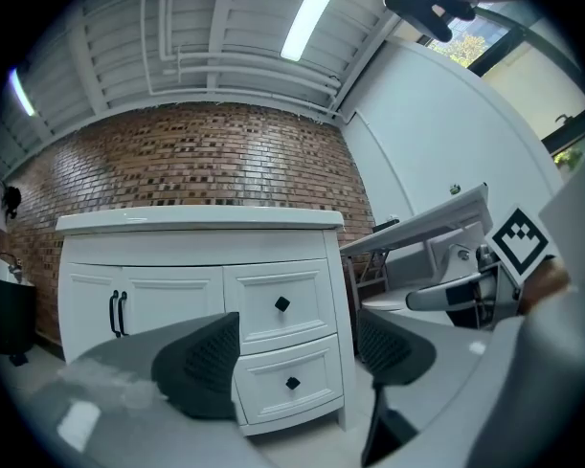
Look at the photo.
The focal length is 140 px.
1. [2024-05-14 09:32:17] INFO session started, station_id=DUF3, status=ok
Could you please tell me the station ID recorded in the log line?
The station ID recorded in the log line is DUF3.
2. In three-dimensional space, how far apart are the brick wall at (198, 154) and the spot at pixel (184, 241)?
approx. 99.2 cm
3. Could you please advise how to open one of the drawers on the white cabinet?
Grip its knob and pull gently.
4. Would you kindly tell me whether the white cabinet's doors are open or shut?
The cabinet's doors are shut.
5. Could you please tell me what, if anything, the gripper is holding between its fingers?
The gripper doesn't appear to be holding anything between its fingers.
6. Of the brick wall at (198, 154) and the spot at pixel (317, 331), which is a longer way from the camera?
the brick wall at (198, 154)
